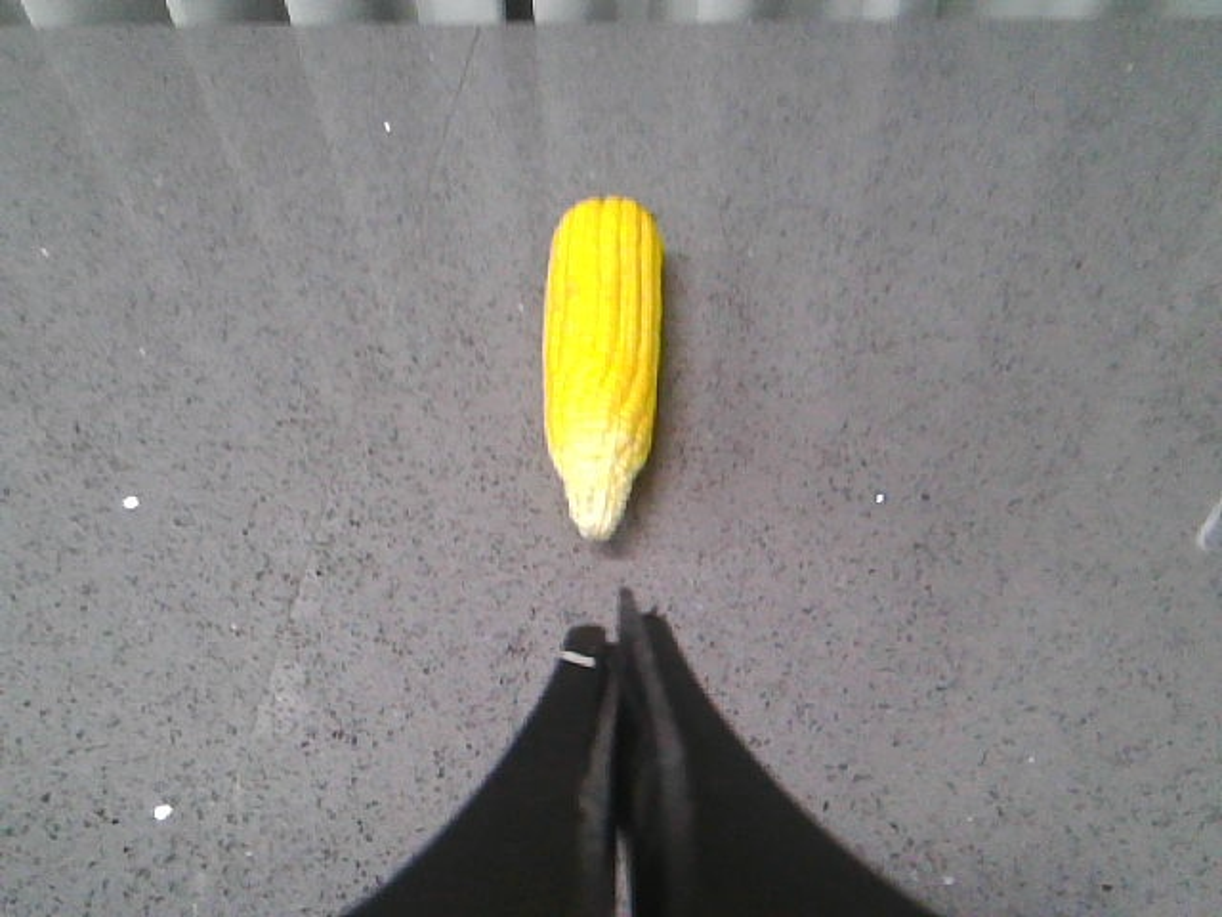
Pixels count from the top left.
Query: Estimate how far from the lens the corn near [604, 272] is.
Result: 39.8 centimeters
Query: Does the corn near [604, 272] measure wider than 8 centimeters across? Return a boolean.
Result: false
